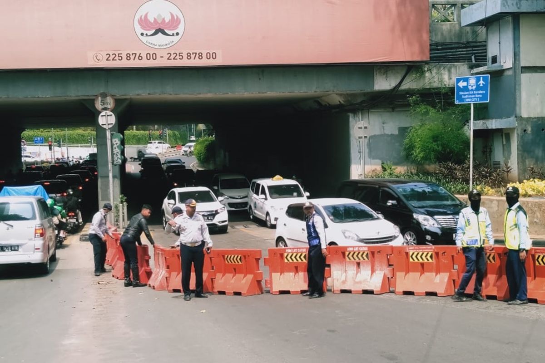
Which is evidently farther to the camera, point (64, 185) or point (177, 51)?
point (64, 185)

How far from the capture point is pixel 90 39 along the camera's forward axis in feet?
77.5

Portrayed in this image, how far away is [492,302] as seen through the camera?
10.4m

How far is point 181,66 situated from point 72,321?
15.7m

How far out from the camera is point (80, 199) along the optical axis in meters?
30.5

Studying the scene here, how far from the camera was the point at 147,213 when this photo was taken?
12664 mm

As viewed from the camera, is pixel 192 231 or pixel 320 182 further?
pixel 320 182

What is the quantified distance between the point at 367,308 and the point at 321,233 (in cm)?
157

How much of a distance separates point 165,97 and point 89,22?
4467mm

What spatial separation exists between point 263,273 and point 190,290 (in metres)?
1.37

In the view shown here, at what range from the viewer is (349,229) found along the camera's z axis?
546 inches

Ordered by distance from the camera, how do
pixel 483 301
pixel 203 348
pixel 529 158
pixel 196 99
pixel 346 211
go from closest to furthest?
pixel 203 348
pixel 483 301
pixel 346 211
pixel 529 158
pixel 196 99

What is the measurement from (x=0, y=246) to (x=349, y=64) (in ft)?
51.3

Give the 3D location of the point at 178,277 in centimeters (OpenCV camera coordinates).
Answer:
(-174, 178, 1203)

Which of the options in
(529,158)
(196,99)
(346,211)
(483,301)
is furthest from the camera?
(196,99)

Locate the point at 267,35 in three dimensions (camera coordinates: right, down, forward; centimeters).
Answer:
(-20, -550, 2438)

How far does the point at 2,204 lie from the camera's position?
47.1 ft

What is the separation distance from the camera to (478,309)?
9930 millimetres

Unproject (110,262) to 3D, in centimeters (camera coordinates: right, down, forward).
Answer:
(-397, 197, 1583)

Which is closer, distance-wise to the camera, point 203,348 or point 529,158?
point 203,348

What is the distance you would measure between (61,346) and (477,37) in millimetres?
23605

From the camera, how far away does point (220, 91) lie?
25.2 metres

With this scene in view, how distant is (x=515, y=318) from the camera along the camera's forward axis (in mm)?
9219
